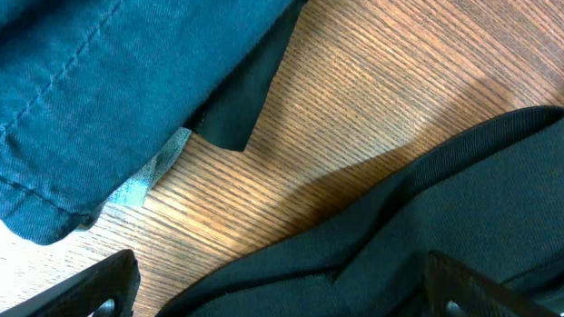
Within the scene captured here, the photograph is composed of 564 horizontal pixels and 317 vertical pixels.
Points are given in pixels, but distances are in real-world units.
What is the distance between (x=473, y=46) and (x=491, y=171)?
0.055m

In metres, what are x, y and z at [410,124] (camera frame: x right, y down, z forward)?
(0.057, -0.015, 0.131)

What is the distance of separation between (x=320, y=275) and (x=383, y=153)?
6.4 cm

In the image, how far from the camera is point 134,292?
0.308 feet

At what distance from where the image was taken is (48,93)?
0.202ft

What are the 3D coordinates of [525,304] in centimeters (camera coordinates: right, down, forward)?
(5.1, 3.1, 6.1)

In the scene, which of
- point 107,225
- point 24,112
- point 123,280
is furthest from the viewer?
point 107,225

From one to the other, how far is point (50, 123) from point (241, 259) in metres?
0.092

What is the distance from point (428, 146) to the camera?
136mm

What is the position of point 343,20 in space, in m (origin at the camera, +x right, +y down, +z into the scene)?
(0.024, -0.054, 0.115)

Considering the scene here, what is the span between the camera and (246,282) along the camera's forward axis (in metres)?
0.133

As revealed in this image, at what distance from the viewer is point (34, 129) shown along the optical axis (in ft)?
0.207

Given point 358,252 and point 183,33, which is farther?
point 358,252

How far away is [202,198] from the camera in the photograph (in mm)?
124

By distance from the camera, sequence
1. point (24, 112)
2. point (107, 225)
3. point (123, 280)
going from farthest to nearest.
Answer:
1. point (107, 225)
2. point (123, 280)
3. point (24, 112)

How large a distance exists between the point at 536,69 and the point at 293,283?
0.150 metres

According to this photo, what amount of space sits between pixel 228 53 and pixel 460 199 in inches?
4.65

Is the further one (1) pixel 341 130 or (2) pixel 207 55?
(1) pixel 341 130

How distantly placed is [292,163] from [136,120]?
0.069 meters

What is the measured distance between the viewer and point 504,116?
5.18 inches

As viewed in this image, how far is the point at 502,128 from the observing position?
131 millimetres

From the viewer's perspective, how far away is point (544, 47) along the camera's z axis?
13.3 cm

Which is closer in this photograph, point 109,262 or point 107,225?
point 109,262
